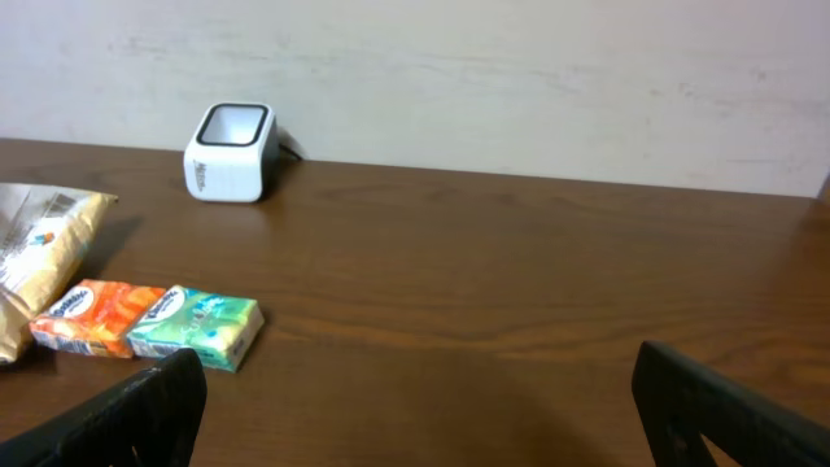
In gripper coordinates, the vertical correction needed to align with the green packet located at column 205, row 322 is 10.4 cm down.
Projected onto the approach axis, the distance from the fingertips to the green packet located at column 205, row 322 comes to 16.2 cm.
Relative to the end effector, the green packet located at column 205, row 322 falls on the left.
